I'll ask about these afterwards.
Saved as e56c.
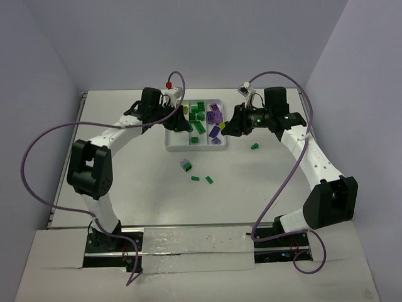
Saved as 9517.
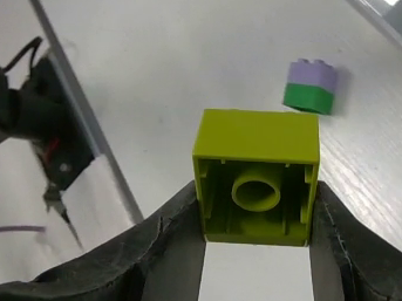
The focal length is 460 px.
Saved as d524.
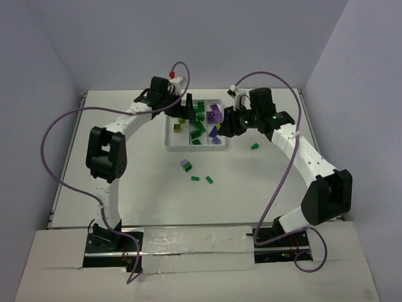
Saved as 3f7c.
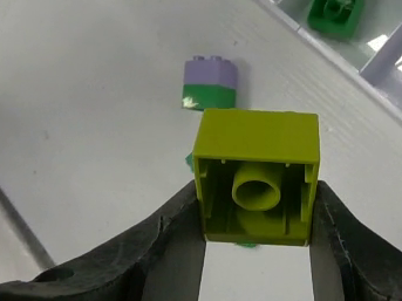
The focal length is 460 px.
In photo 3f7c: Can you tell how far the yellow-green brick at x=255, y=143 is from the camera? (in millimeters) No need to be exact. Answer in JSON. {"estimate_mm": 118}
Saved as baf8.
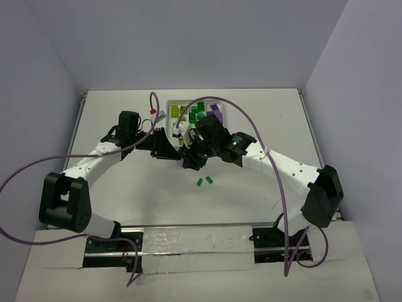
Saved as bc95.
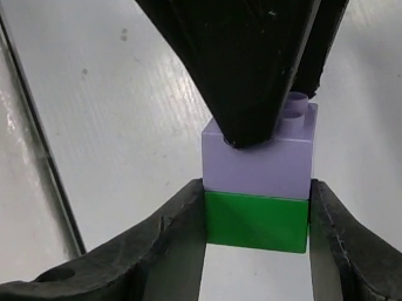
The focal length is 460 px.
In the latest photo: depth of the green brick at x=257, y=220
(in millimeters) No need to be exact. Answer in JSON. {"estimate_mm": 140}
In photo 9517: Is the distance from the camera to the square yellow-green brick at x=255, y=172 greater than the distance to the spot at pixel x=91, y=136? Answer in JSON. {"estimate": false}
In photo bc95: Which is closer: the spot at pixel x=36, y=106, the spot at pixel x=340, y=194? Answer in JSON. {"estimate": "spot at pixel x=340, y=194"}
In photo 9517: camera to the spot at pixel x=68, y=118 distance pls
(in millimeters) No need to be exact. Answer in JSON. {"estimate_mm": 634}
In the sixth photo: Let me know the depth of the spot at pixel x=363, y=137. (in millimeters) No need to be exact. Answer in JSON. {"estimate_mm": 309}
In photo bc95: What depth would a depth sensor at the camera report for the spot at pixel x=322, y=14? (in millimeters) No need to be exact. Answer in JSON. {"estimate_mm": 131}
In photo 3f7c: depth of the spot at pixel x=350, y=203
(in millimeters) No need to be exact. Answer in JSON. {"estimate_mm": 333}
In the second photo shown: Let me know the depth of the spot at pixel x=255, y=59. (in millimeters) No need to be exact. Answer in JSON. {"estimate_mm": 455}
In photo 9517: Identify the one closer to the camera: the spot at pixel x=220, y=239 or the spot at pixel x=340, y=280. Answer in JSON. {"estimate": "spot at pixel x=340, y=280"}
